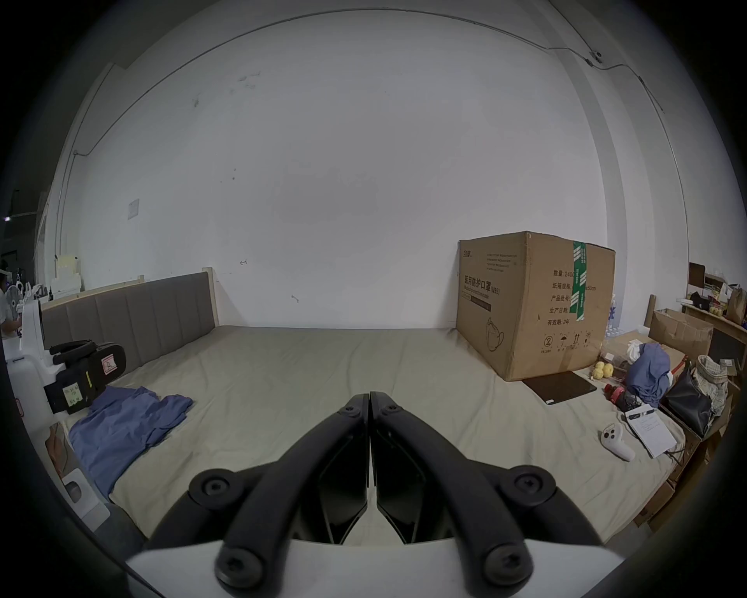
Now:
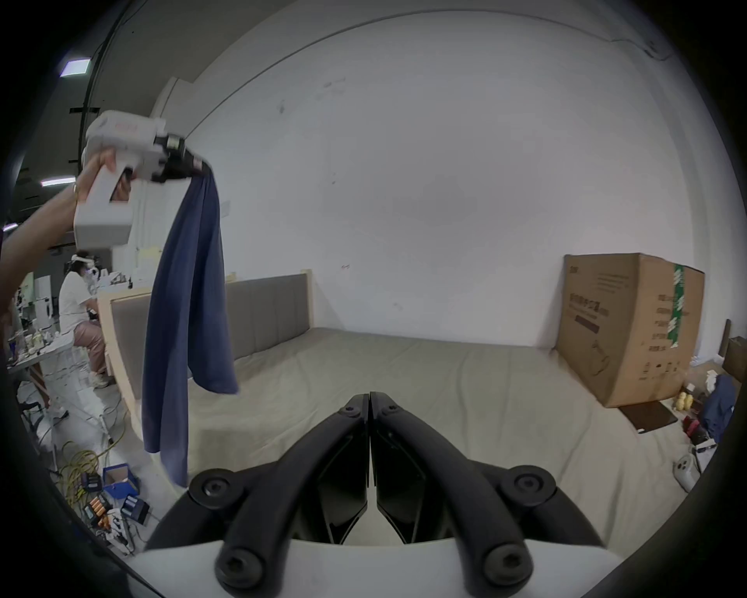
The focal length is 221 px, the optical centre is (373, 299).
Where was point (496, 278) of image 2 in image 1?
[389, 265]
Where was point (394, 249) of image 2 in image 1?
[288, 242]
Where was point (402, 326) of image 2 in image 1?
[301, 318]
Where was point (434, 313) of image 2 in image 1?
[330, 303]
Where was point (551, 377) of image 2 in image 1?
[447, 356]
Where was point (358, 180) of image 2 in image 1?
[257, 175]
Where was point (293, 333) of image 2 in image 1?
[197, 333]
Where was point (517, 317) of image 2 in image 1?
[413, 302]
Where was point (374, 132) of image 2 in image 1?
[277, 126]
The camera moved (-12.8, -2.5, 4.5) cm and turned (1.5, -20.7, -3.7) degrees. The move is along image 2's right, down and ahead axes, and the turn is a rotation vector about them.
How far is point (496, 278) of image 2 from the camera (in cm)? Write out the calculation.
In image 1: (389, 265)
Lens distortion: too large to triangulate
Depth by eye: about 102.7 cm
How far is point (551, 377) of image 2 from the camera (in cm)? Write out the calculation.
In image 1: (447, 356)
Lens distortion: too large to triangulate
Depth by eye: about 65.0 cm
